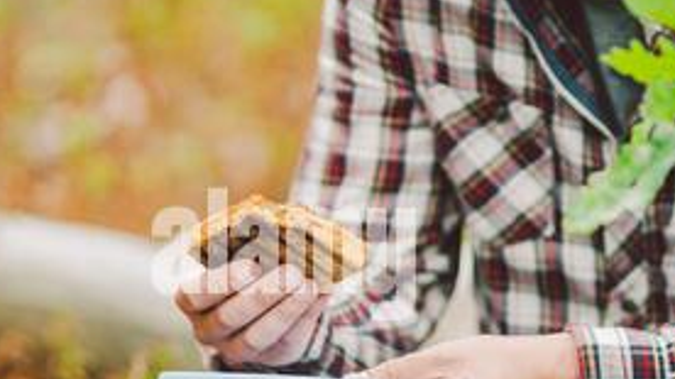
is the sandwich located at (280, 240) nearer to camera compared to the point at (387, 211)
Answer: Yes
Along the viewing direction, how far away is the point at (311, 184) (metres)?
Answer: 1.592 metres
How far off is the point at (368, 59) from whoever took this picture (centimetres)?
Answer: 159.7 centimetres
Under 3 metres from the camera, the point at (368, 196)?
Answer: Yes
